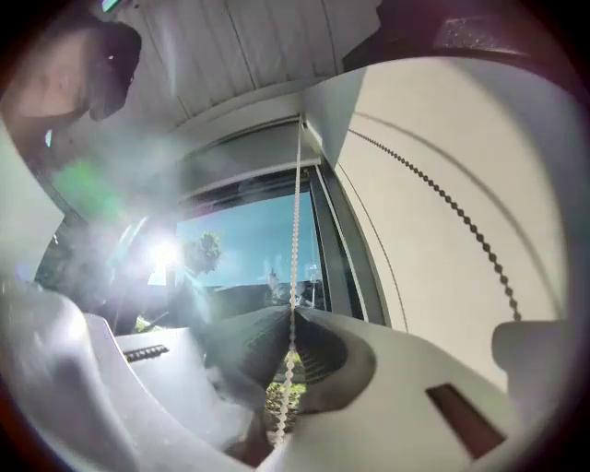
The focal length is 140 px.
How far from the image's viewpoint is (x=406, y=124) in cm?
8.0

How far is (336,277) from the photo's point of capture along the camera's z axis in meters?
0.242

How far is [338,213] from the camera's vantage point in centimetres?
29.8

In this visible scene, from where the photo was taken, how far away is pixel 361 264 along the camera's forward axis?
0.218m

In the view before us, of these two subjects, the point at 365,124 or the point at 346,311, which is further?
the point at 346,311

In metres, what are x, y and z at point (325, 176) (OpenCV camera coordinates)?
(0.092, -0.179, 0.394)

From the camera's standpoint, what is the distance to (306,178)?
49.7 cm

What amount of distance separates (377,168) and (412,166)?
0.065m

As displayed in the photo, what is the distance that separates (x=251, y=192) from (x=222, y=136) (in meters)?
0.867

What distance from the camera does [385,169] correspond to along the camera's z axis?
0.434 ft

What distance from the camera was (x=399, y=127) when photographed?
0.089m

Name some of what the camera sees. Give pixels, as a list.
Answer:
- cream roller blind (442,139)

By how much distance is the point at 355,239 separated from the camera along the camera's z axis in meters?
0.248

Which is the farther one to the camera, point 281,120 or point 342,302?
point 281,120

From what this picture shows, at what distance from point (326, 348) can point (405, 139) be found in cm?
16.9

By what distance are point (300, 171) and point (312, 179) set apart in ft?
0.293

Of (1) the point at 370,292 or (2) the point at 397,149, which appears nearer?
(2) the point at 397,149

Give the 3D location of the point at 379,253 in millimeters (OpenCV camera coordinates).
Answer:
(120, 25, 181)
